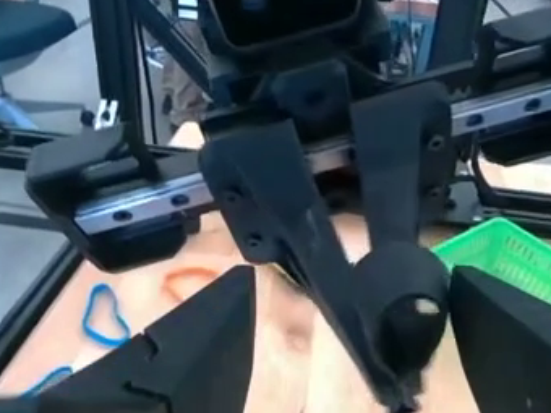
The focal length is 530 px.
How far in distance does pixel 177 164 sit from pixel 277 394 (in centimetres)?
28.2

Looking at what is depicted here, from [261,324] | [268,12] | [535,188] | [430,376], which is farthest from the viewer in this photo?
[535,188]

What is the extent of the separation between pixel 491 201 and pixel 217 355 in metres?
0.612

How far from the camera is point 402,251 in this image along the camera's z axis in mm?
116

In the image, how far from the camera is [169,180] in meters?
0.178

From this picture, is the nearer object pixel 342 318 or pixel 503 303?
pixel 503 303

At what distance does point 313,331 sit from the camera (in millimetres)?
467

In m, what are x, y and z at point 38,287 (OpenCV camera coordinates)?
(-0.216, 0.074, 0.498)

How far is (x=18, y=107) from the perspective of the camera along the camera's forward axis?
2.388 meters

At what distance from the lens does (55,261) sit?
527 mm

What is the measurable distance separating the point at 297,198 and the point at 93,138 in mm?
66

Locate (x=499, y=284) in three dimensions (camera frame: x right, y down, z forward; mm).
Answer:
(41, 14, 93)

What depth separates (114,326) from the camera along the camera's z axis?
0.463m

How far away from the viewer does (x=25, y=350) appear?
0.440 meters

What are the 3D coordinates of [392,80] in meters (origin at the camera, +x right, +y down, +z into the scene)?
(0.037, -0.040, 0.163)

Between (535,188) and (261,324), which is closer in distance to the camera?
(261,324)

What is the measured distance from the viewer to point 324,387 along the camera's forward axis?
41.7 cm

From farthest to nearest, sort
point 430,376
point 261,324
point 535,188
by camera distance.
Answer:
point 535,188
point 261,324
point 430,376

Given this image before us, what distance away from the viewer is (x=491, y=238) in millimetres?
526

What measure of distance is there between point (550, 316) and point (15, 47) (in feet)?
7.354

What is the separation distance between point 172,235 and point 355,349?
0.096 meters

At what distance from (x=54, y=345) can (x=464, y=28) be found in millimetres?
455

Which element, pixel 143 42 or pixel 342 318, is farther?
pixel 143 42
